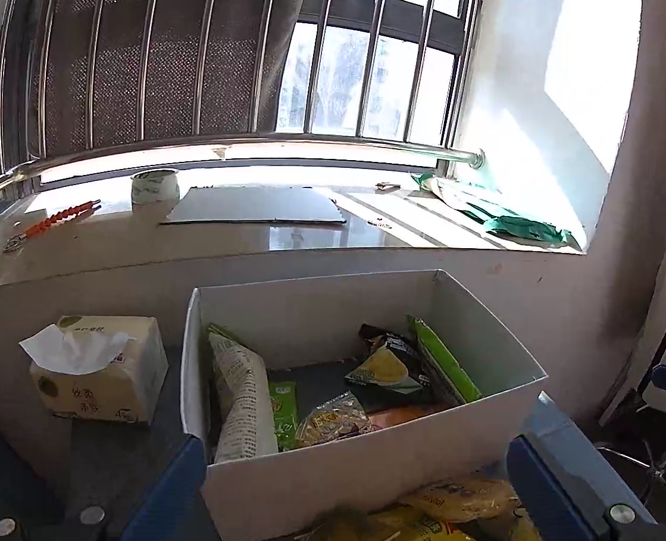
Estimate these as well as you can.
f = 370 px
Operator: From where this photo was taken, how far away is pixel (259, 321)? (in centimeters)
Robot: About 38 cm from the camera.
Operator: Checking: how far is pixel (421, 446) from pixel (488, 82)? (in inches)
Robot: It comes to 39 in.
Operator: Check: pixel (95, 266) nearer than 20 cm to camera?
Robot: No.
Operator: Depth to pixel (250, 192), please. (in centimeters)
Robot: Around 67 cm.
